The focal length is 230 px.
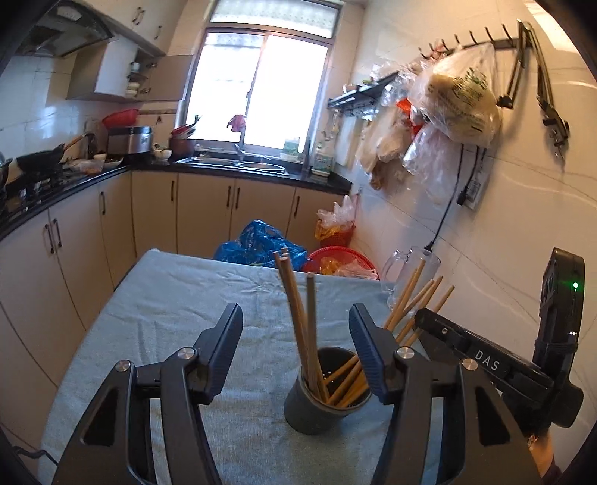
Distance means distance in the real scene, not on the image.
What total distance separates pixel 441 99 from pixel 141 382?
0.68m

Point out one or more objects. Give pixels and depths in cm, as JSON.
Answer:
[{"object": "dark grey cup", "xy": [316, 403], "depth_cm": 18.2}]

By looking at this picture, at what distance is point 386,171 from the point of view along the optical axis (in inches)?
37.61

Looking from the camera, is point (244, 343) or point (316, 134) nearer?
point (244, 343)

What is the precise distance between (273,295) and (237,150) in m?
1.46

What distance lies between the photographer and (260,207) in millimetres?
1386

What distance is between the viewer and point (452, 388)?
60 mm

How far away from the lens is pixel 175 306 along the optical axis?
36.4 cm

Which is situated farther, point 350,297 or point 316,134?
point 316,134

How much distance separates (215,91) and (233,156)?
659 mm

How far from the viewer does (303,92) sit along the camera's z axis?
5.356 feet

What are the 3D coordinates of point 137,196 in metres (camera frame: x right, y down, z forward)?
(-1.043, -0.342, 1.218)

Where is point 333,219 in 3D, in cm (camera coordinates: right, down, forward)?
(19.9, -16.0, 122.2)

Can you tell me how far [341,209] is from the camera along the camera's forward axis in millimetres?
1188

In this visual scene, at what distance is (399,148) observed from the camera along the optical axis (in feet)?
2.60

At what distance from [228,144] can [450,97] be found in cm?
171.8

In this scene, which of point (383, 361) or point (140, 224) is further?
point (140, 224)

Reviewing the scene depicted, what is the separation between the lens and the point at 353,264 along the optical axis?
3.165ft
